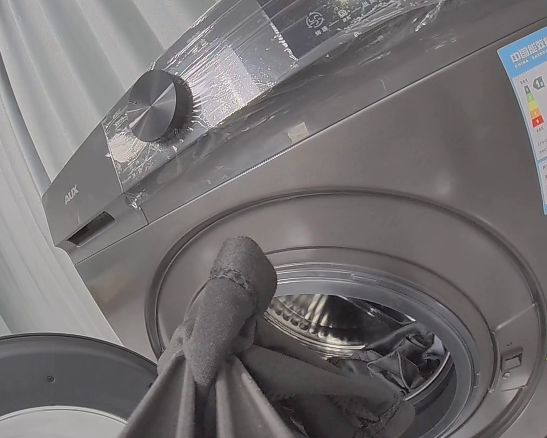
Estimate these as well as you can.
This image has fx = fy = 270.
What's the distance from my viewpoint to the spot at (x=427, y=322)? approx. 0.206 m
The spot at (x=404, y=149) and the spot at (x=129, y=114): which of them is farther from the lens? the spot at (x=129, y=114)
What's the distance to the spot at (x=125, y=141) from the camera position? approx. 0.215 m
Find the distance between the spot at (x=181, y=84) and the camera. approx. 0.180 m
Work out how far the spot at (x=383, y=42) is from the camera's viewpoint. approx. 0.140 m
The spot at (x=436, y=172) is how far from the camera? approx. 0.166 m
